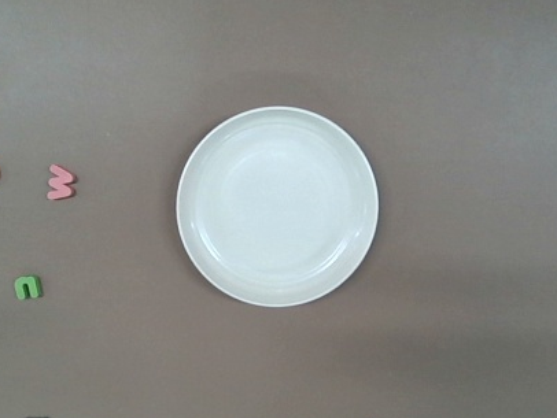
How far away from the viewer does pixel column 360, row 137 sit? In millimeters, please. Tell me briefly.

543 millimetres from the camera.

how far away is pixel column 338, row 43 from pixel column 225, row 309
In millimeters, please. Answer in a sentence.

The distance is about 293 millimetres.

Where along the depth axis is pixel column 43, row 196, counting from the camera? In millimeters, please. Answer in a sentence.

The camera is 537 millimetres from pixel column 43, row 196.

Pixel column 338, row 43: less than 200 millimetres from camera? Yes or no?

No

Find the distance between pixel column 254, row 121 and the camera. In millimeters, please. Tell me briefly.

522 millimetres or so.

Depth estimate for pixel column 242, row 148, please. In millimeters, please. Tell me briefly.

About 533 millimetres from the camera.

